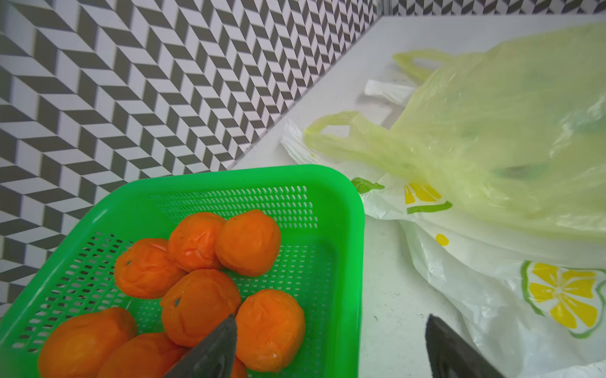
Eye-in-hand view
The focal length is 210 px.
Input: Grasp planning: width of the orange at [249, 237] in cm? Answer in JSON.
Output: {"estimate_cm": 6.8}
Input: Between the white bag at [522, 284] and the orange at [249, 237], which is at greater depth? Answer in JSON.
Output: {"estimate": "orange"}
